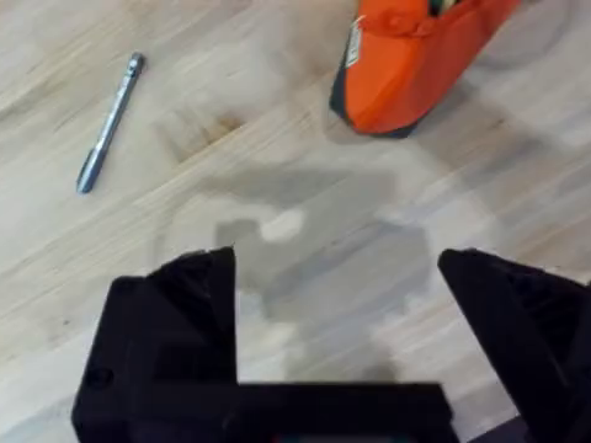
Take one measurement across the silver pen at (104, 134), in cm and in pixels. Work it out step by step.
Actual size ≈ 14.1 cm
Edge pixels: (81, 192), (138, 53)
Size in the image = √((138 - 81)² + (192 - 53)²) = 150 px
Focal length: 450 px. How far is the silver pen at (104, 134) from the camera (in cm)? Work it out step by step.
Depth = focal length × actual size / size in the image = 450 × 14.1 / 150 = 42.3 cm
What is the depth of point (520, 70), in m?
0.400
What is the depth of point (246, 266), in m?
0.424
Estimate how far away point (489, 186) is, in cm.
40.4
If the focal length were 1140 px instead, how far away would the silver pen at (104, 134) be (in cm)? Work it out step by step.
Depth = focal length × actual size / size in the image = 1140 × 14.1 / 150 = 107.2 cm
